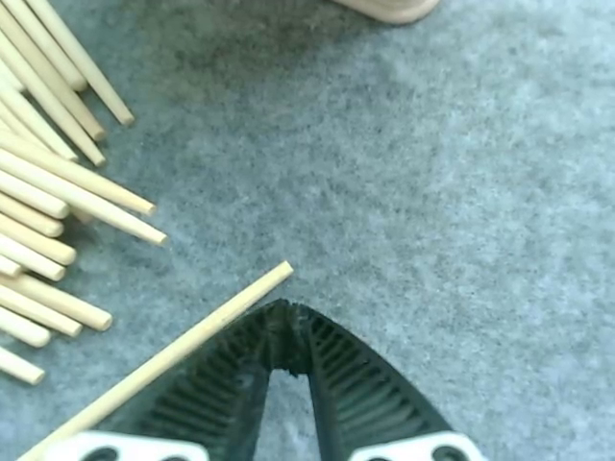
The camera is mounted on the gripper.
Question: What's the camera's distance to pixel 495,76? A rough figure will do.
Answer: 16 cm.

Question: What's the camera's distance to pixel 74,416? A rough figure will do.
Answer: 13 cm.

Question: What's the camera's distance to pixel 45,151? A rough figure will do.
Answer: 13 cm.

Question: What's the camera's distance to pixel 70,430? A rough figure will do.
Answer: 13 cm.

Question: What's the camera's distance to pixel 500,64? A rough figure will do.
Answer: 16 cm.

